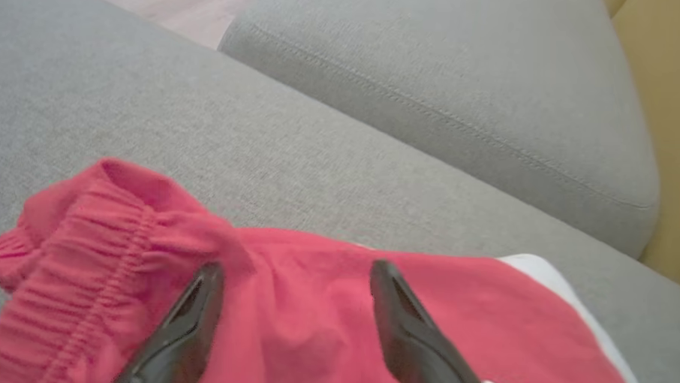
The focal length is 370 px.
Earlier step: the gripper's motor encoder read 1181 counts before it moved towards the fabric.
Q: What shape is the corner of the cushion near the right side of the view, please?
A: The corner of the cushion is rounded.
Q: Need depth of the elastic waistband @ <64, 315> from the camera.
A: ~7.9 cm
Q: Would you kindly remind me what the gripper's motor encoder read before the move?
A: The gripper's motor encoder read 1181 counts before the move.
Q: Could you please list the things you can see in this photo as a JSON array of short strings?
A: ["pinkish-red garment", "white material", "grey upholstered surface", "grey cushion", "yellowish surface", "two dark gripper fingers"]
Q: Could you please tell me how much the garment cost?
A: I'm sorry, but the photo can't show how much the garment cost.
